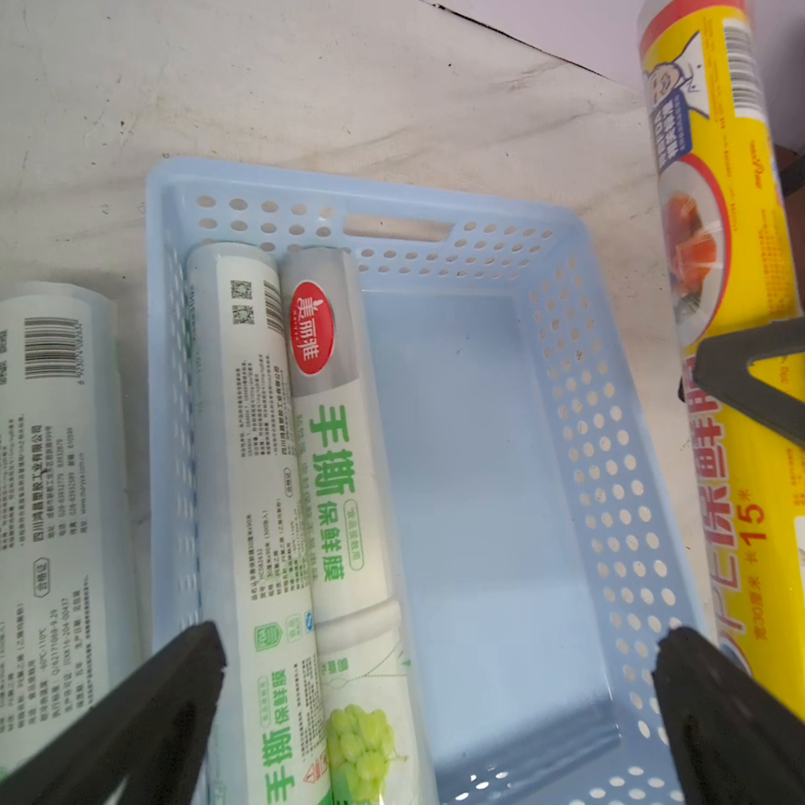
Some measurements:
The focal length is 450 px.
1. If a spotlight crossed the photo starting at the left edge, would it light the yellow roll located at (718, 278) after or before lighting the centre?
after
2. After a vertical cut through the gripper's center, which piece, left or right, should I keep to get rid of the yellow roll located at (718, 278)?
left
